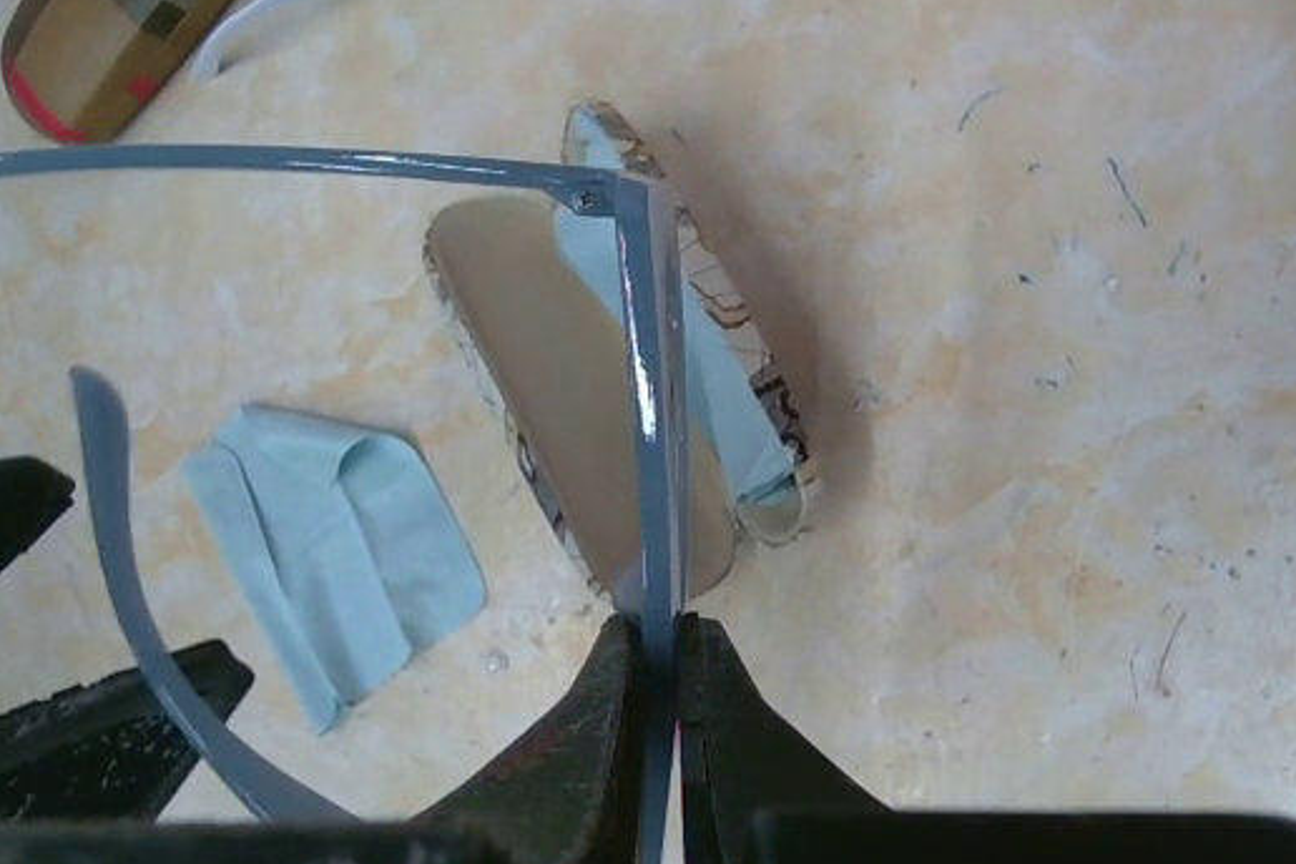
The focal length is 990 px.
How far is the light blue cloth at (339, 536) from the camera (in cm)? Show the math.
Actual size ≈ 11.9 cm
Opposite edges: (273, 410), (405, 661)
Size in the image = √((405 − 273)² + (661 − 410)²) = 284 px
Distance from the camera = focal length × actual size / size in the image = 990 × 11.9 / 284 = 41.5 cm
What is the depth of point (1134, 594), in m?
0.300
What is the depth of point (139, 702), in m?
0.151
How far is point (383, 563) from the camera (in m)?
0.395
